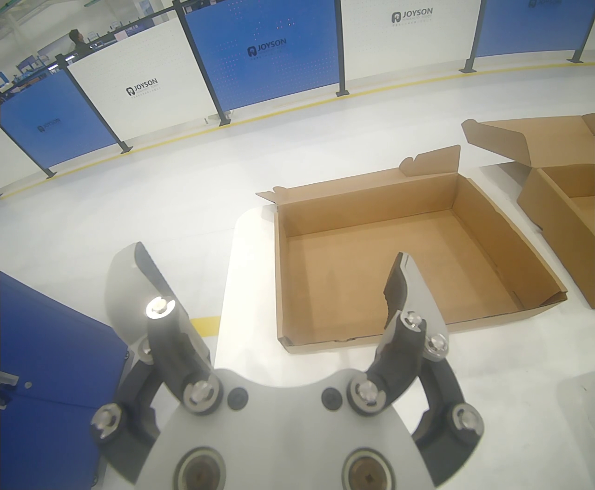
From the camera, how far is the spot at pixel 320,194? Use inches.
15.9

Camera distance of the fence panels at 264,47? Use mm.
2268

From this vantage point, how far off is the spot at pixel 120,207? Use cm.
210.0

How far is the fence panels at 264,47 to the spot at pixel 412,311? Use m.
3.060

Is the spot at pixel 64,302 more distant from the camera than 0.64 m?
Yep

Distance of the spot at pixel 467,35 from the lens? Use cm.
218.3

